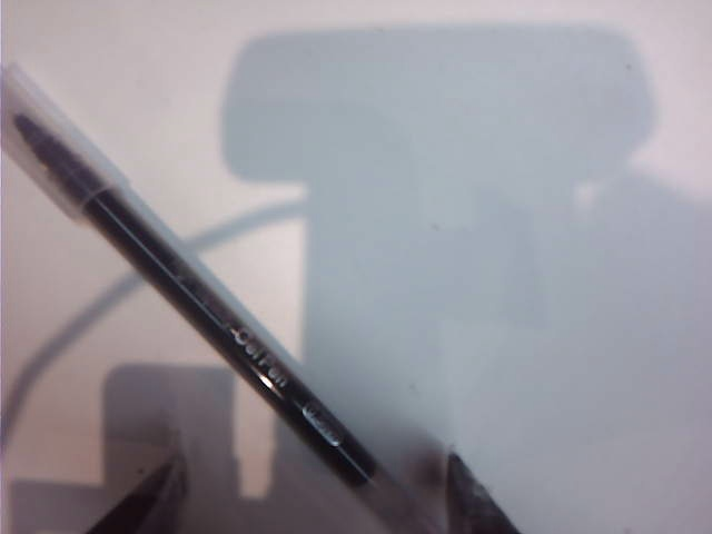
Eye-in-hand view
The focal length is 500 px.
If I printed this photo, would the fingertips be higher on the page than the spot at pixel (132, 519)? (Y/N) Y.
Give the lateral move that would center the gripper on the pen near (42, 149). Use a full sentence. With respect to the gripper tips, the lateral displacement of the pen near (42, 149) is 2.3 in to the left.
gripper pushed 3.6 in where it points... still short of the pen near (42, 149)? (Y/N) N.
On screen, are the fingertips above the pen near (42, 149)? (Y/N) N.
